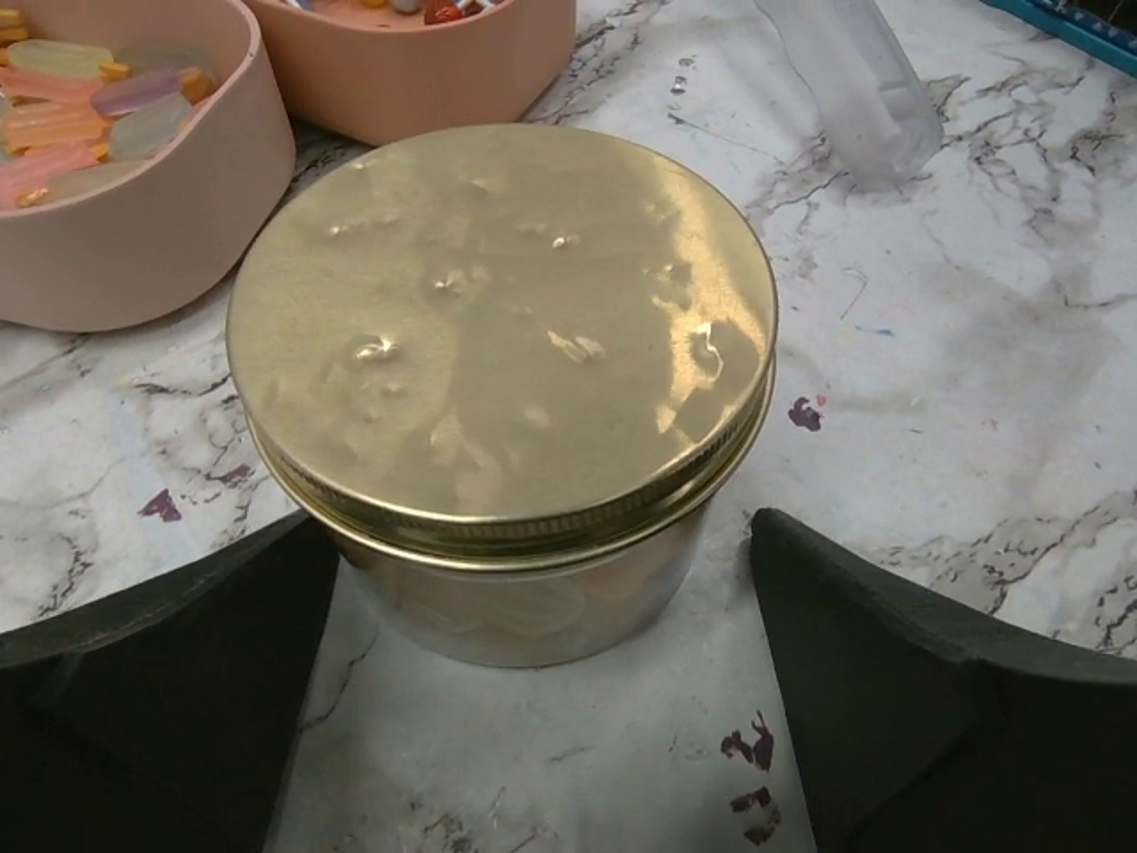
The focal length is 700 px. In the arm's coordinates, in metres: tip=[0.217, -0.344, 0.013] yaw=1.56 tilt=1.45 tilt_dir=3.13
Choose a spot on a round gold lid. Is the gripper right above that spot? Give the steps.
Round gold lid: pixel (507, 329)
Where the gripper would land: (542, 523)
Offset right in the image ≈ -0.004 m
Offset up in the image ≈ 0.000 m
Image right, in the arm's axes = (cos(yaw), sin(yaw)) = (cos(1.56), sin(1.56)) = (0.011, 1.000)
Image up, in the arm's axes = (-sin(yaw), cos(yaw)) = (-1.000, 0.011)
Move = offset right * image right + offset up * image up = -0.004 * (0.011, 1.000) + 0.000 * (-1.000, 0.011) = (0.000, -0.004) m
Goal = tip + move = (0.217, -0.344) + (0.000, -0.004) = (0.217, -0.348) m
Distance to move = sqrt(0.000^2 + (-0.004)^2) = 0.004 m
Lined up (within 0.02 m)? 0.004 < 0.02, so yes
